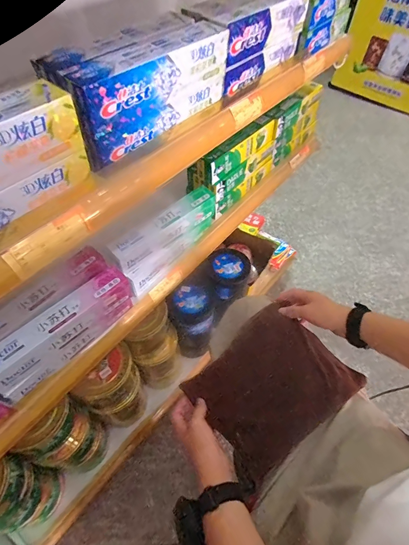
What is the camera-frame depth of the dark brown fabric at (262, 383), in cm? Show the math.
Edges: (238, 477), (352, 368)
Actual span across the view ≈ 26.6 cm
Span in the image = √((352 - 238)² + (477 - 368)²) = 158 px
Focal length ≈ 310 px
Depth = focal length × actual span / span in the image = 310 × 26.6 / 158 = 52.2 cm
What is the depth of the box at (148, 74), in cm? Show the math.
Edges: (79, 113), (225, 27)
Actual span across the view ≈ 20.8 cm
Span in the image = √((225 - 79)² + (113 - 27)²) = 169 px
Depth = focal length × actual span / span in the image = 310 × 20.8 / 169 = 38.2 cm
